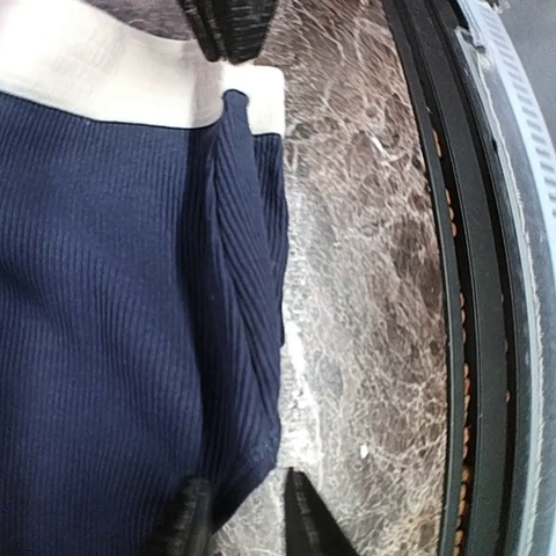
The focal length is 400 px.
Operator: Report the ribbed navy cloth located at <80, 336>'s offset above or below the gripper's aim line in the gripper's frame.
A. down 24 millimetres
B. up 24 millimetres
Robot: B
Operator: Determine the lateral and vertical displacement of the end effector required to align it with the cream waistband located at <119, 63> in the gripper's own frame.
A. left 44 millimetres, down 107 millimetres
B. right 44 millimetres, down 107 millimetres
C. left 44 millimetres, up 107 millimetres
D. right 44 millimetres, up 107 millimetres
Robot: C
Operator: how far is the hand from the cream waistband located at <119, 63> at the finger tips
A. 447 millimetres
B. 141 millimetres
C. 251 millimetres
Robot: B
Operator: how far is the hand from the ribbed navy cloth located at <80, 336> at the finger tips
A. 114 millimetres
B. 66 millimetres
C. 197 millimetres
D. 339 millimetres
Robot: B
